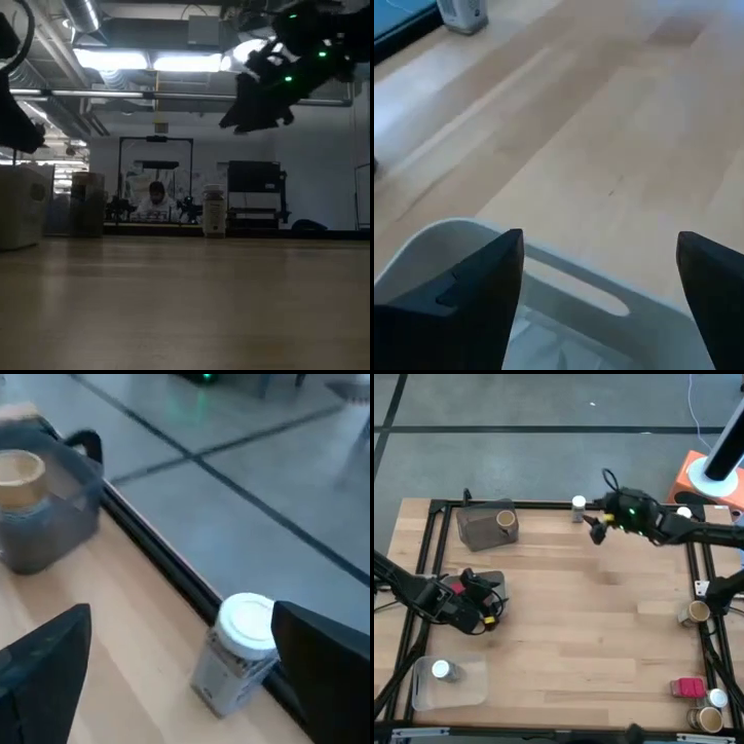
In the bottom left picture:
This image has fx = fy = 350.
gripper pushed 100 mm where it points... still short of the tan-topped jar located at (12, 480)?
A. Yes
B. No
A
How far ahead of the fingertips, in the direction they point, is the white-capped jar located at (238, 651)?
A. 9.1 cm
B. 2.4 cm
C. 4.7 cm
A
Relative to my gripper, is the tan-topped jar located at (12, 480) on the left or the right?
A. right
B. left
B
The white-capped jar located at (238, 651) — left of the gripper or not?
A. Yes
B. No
B
